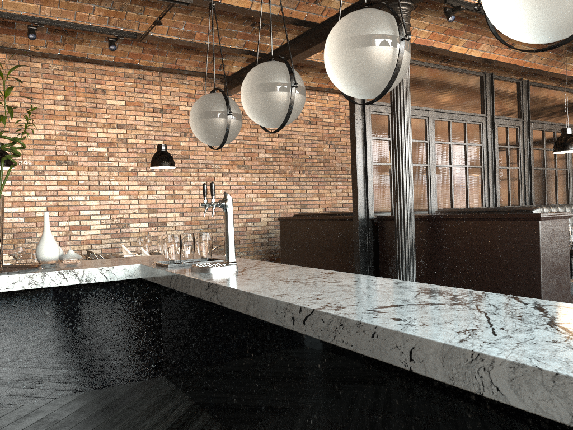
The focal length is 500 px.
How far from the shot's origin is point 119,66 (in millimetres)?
7565

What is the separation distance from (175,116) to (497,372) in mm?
7539

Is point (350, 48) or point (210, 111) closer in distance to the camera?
point (350, 48)

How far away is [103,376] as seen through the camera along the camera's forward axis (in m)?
3.60

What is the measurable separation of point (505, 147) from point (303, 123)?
366cm

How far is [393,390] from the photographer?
168 centimetres

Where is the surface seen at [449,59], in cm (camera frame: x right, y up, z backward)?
(272, 261, -831)

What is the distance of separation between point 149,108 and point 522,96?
5680mm

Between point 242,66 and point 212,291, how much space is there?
6249mm

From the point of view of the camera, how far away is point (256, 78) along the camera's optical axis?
2.44 metres

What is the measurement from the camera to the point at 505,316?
4.95 feet

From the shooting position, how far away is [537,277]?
4074mm

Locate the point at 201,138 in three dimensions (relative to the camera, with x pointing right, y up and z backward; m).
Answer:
(-0.54, 0.48, -3.14)

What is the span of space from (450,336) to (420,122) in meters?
5.34

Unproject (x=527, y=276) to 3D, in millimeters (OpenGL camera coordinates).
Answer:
(2016, -516, -4144)

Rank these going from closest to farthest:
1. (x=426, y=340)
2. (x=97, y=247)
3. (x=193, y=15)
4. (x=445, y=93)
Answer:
(x=426, y=340)
(x=193, y=15)
(x=445, y=93)
(x=97, y=247)

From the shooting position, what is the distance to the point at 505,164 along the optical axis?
7180 mm

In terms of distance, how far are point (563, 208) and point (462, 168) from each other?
5.73ft

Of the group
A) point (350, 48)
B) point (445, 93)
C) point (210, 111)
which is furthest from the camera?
point (445, 93)

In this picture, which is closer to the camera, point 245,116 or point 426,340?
point 426,340

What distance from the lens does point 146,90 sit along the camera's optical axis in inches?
306

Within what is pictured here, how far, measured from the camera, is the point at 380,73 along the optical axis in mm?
1834

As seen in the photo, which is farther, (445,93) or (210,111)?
(445,93)
